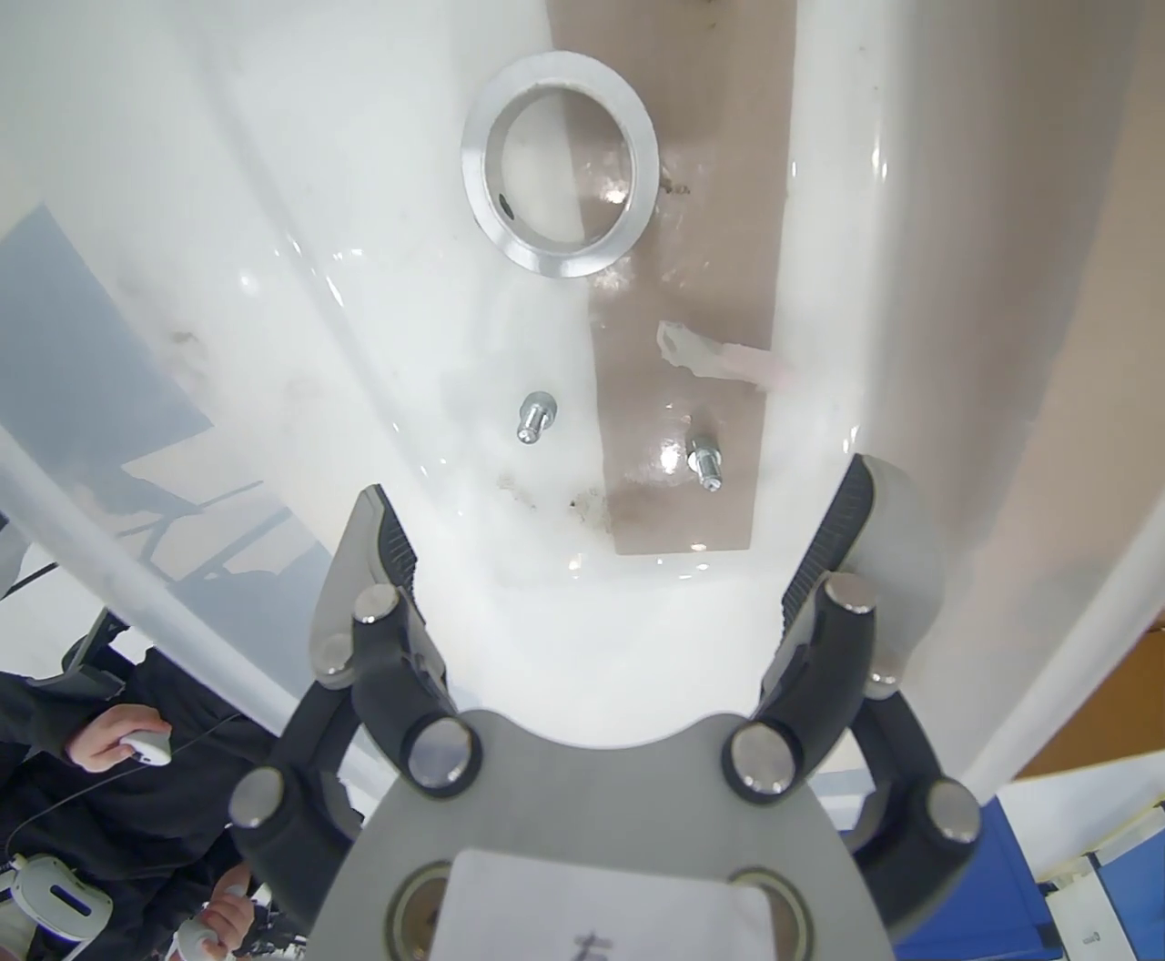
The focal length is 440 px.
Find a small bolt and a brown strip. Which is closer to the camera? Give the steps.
Small bolt: pixel (540, 409), depth ≈ 15.9 cm
Brown strip: pixel (710, 68), depth ≈ 10.5 cm
Compare the depths: 10.5 < 15.9
Closer to the camera: brown strip
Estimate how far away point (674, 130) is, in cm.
11.3
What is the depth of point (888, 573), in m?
0.084
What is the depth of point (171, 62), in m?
0.099
